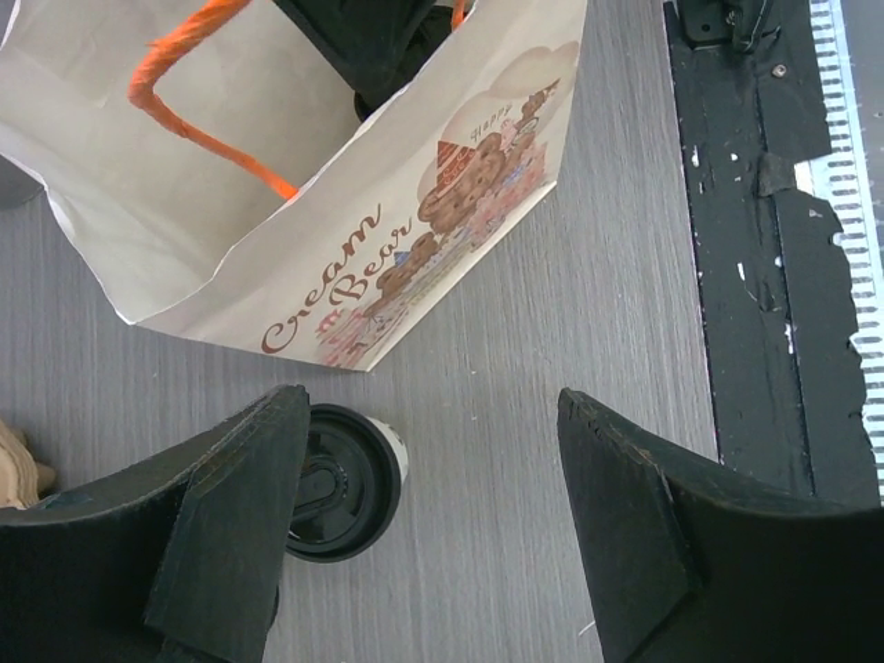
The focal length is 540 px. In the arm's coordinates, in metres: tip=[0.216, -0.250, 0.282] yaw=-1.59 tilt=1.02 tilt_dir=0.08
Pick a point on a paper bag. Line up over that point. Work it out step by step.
Paper bag: at (321, 276)
Where the gripper would land: (486, 404)
Error right in the picture ~ -0.056 m
Error up in the picture ~ 0.052 m
Picture right, in the arm's axes = (cos(yaw), sin(yaw)) = (cos(-1.59), sin(-1.59)) = (-0.019, -1.000)
Picture up, in the arm's axes = (-sin(yaw), cos(yaw)) = (1.000, -0.019)
Move = error right * picture right + error up * picture up = -0.056 * (-0.019, -1.000) + 0.052 * (1.000, -0.019) = (0.053, 0.055) m
Target = tip + move = (0.216, -0.250) + (0.053, 0.055) = (0.269, -0.195) m
Length of the move = sqrt(0.053**2 + 0.055**2) = 0.076 m
Lined up already (within 0.02 m)? 0.076 >= 0.02, so no
